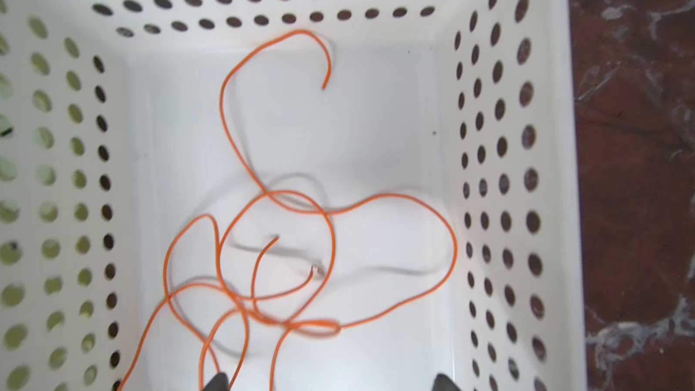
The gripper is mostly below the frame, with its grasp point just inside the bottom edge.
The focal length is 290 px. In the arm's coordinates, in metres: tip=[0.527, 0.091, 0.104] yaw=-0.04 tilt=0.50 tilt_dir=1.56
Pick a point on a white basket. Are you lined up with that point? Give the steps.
White basket: at (397, 131)
Going straight down, the gripper lands at: (332, 314)
Gap right in the picture ≈ 0.038 m
Gap up in the picture ≈ 0.104 m
Picture right, in the arm's axes = (cos(yaw), sin(yaw)) = (cos(-0.04), sin(-0.04)) = (0.999, -0.040)
Picture up, in the arm's axes = (-sin(yaw), cos(yaw)) = (0.040, 0.999)
Move = gap right · picture right + gap up · picture up = 0.038 · (0.999, -0.040) + 0.104 · (0.040, 0.999) = (0.042, 0.102) m
Target = tip + move = (0.527, 0.091) + (0.042, 0.102) = (0.569, 0.193) m
Length of the move = √(0.042² + 0.102²) = 0.110 m
Lined up (within 0.02 m)? 0.110 ≥ 0.02, so no
